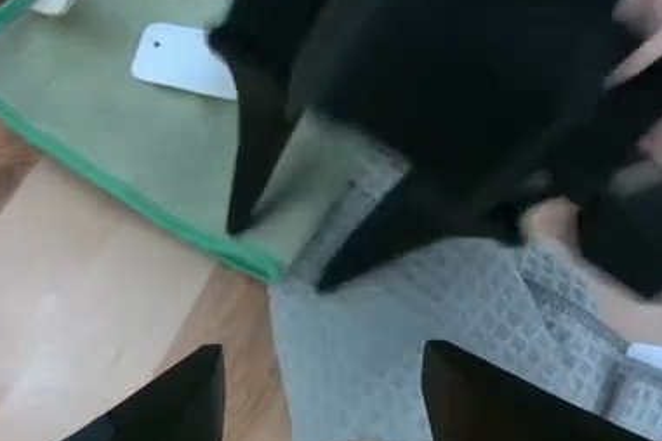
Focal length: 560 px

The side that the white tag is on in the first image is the left.
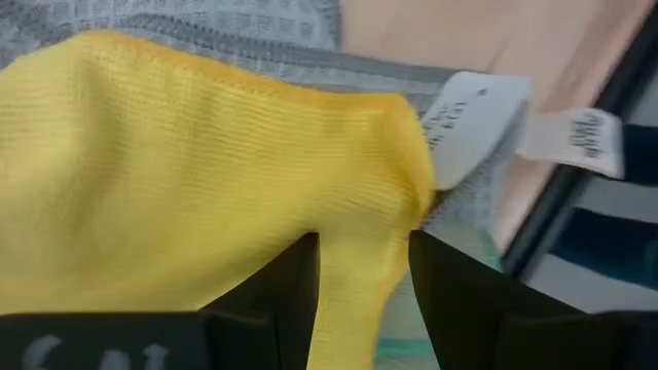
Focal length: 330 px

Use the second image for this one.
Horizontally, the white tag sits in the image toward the right.
